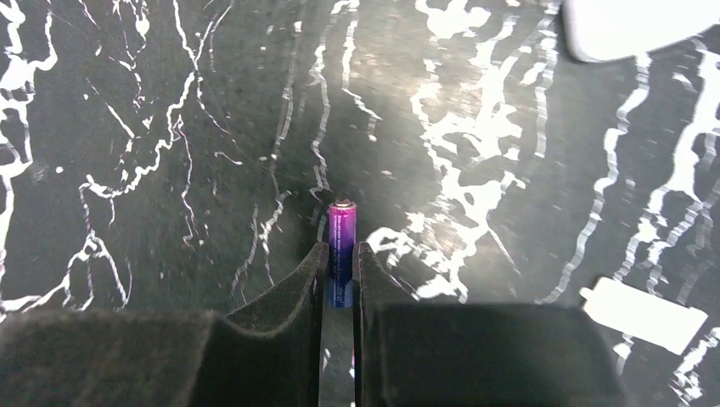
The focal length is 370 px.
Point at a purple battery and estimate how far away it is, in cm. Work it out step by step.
Pixel: (343, 209)
Opposite edges: (340, 307), (342, 200)
Size in pixels = √((342 - 340)² + (307 - 200)²) = 107 px
True size ≈ 4.4 cm
Depth = focal length × true size / size in pixels = 370 × 4.4 / 107 = 15.2 cm
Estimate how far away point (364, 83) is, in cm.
16.8
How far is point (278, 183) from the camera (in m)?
0.180
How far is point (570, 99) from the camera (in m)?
0.169
